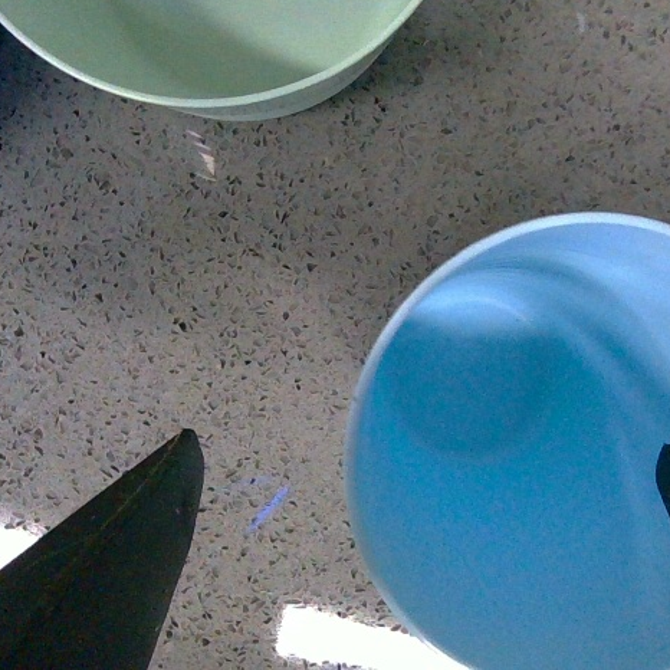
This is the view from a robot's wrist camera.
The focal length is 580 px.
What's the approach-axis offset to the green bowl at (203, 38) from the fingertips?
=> Close to 11.1 centimetres.
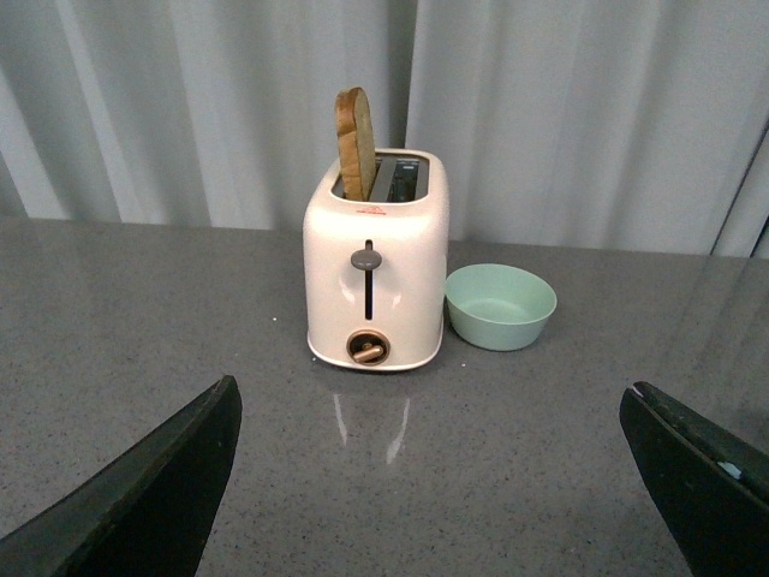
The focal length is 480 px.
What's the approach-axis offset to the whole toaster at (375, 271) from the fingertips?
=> Close to 27.6 centimetres.
